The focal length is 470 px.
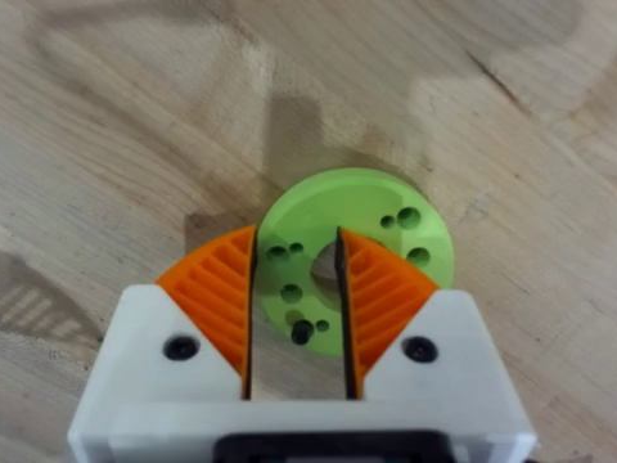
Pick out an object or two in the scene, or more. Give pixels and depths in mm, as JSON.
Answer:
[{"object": "lime disc", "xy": [368, 199], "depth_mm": 200}]

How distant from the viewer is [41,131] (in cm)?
19.4

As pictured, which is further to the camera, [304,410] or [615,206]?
[615,206]

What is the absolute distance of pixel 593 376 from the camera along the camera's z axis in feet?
0.868

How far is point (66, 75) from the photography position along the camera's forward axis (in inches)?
7.35

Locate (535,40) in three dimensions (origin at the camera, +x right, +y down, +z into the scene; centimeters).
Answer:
(9.3, -7.9, 19.6)

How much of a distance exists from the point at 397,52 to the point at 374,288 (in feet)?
0.329

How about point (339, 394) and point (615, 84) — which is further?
point (339, 394)

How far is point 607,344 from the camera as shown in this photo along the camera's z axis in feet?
0.844

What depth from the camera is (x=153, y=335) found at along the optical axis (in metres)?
0.134

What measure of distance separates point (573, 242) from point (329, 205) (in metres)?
0.124

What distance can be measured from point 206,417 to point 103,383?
3.1cm

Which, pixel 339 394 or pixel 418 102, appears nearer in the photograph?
pixel 418 102

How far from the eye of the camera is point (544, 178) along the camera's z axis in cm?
21.9

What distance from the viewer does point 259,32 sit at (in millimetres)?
187

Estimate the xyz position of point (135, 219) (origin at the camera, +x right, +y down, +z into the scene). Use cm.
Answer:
(-7.9, -0.6, 21.2)

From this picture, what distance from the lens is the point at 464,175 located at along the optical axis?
216mm

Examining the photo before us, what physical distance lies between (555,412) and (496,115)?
0.176 metres
